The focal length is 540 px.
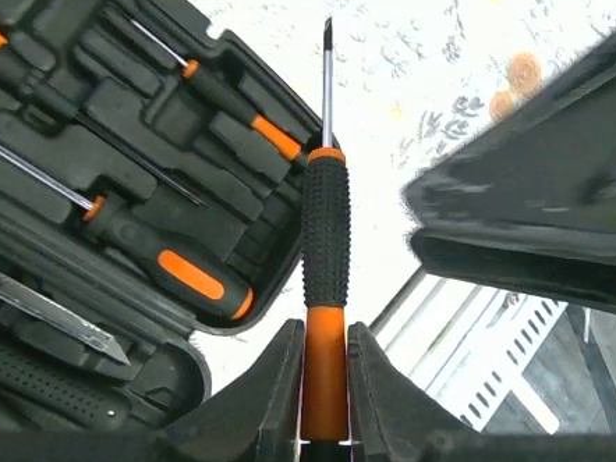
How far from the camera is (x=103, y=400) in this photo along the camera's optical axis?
28.4 cm

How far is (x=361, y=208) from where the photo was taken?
1.239 feet

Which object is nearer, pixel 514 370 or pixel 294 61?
pixel 294 61

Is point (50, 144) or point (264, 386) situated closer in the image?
point (264, 386)

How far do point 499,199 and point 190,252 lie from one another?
20.9 cm

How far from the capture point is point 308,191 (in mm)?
145

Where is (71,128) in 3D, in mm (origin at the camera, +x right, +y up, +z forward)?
(-118, 51, 279)

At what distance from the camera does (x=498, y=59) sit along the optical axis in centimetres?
43.3

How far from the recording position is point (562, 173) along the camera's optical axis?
0.360 feet

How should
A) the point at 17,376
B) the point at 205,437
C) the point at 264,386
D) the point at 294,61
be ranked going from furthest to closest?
the point at 294,61 > the point at 17,376 > the point at 264,386 > the point at 205,437

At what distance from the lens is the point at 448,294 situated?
0.408 meters

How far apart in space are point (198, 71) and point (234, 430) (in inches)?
10.32

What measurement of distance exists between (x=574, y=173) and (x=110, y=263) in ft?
0.765

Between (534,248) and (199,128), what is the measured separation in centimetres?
23.6

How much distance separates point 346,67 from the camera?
375 mm

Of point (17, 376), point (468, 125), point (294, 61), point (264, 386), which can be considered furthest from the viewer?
point (468, 125)

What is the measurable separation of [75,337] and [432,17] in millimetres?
326

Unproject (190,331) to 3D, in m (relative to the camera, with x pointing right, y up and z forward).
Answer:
(-0.063, -0.055, 0.293)

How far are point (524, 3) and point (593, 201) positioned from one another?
0.406m

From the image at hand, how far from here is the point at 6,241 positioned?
259 mm

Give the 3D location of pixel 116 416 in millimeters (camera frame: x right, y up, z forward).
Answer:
(-101, -98, 286)

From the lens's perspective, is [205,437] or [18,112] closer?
[205,437]

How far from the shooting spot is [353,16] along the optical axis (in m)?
0.378
